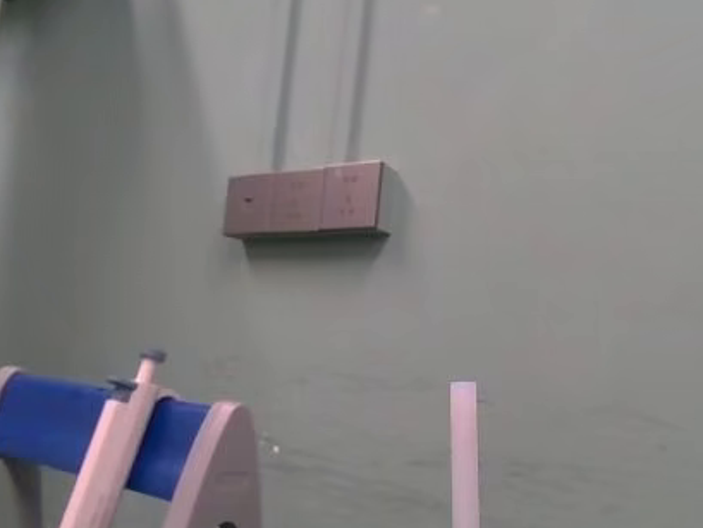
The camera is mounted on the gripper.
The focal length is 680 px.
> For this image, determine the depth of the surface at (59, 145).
About 134.3 centimeters.
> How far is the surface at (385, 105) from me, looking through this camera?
About 91.2 centimeters.
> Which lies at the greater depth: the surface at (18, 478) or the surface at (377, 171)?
The surface at (377, 171).
